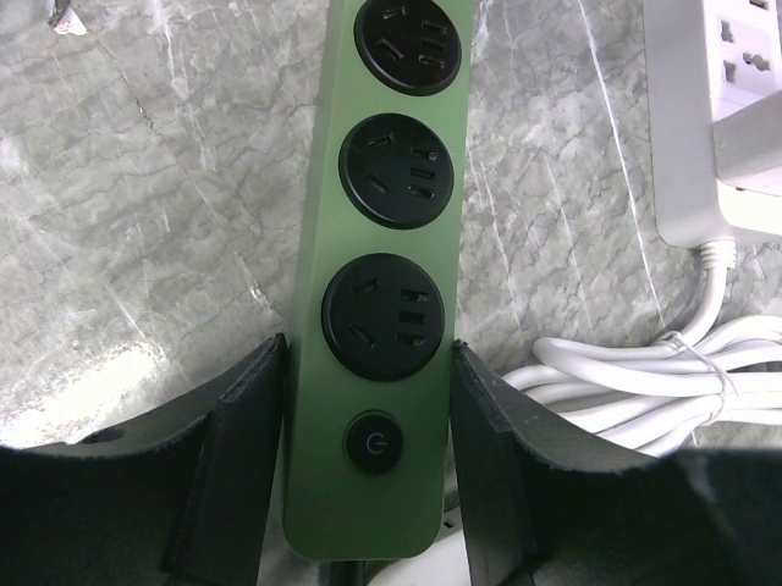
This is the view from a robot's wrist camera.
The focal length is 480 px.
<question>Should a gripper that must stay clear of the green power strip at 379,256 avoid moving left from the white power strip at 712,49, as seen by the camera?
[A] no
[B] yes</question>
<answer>[B] yes</answer>
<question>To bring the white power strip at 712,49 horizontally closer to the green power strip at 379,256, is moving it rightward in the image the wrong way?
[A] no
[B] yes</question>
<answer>[B] yes</answer>
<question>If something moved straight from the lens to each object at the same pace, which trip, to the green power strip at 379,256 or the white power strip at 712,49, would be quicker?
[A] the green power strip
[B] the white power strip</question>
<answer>[A] the green power strip</answer>
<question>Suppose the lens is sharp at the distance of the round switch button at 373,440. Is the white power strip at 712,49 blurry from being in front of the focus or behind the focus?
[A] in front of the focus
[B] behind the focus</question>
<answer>[B] behind the focus</answer>
